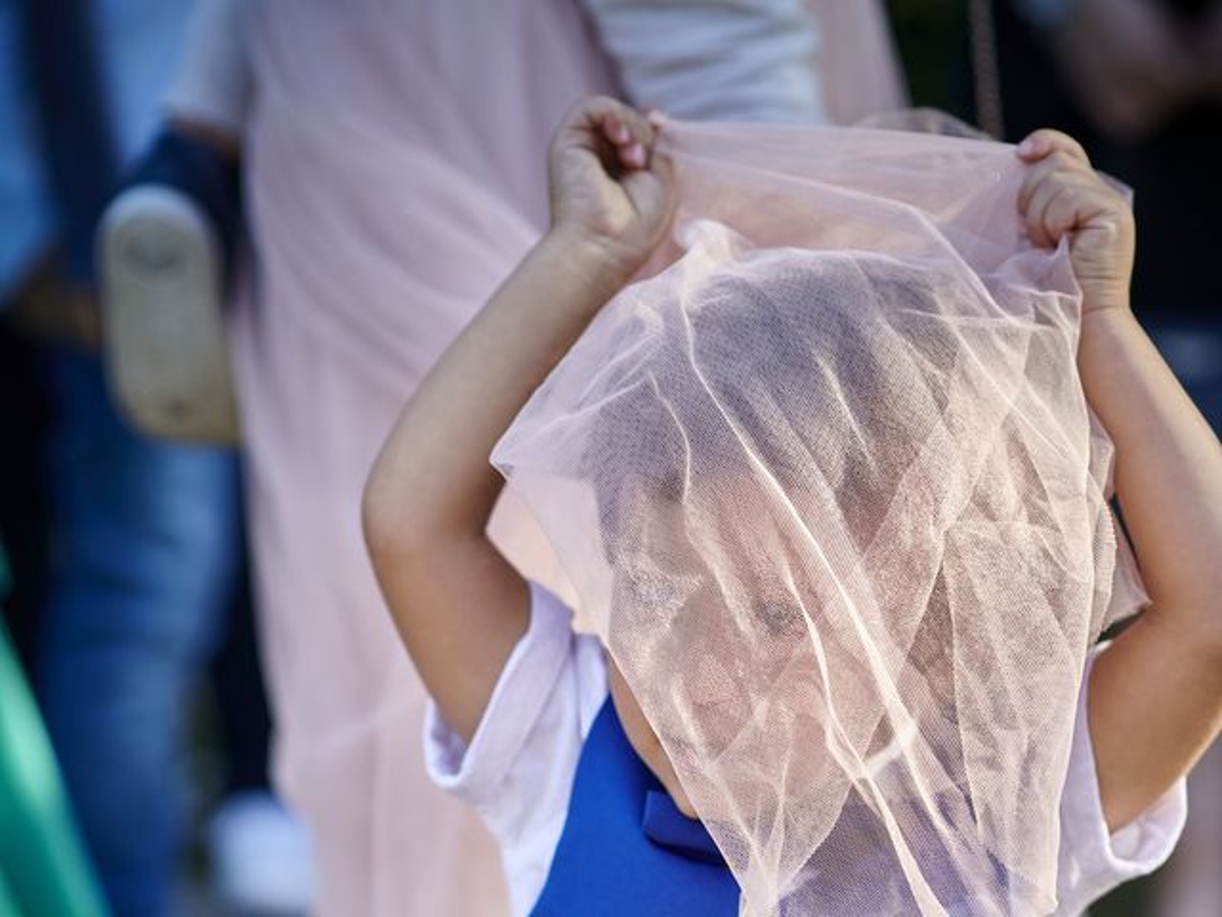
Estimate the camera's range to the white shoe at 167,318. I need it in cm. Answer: 146.9 cm
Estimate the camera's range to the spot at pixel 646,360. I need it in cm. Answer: 110.5 cm
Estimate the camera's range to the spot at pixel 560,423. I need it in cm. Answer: 111.6 cm
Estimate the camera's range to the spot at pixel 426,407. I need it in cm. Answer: 120.5 cm
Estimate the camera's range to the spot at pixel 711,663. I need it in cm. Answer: 110.2 cm
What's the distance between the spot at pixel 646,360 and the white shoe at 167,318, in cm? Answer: 44.6 cm
